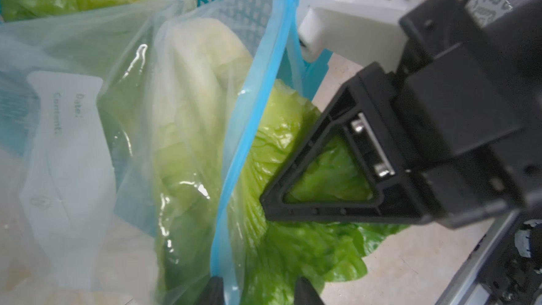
- offset fingertips→the held cabbage seen at (283, 246), gripper frame, all three axes
(in centimetres) Answer in a sentence.
- My fingers reach the held cabbage seen at (283, 246) once I move 1.6 cm right, 0.1 cm up and 2.0 cm forward.
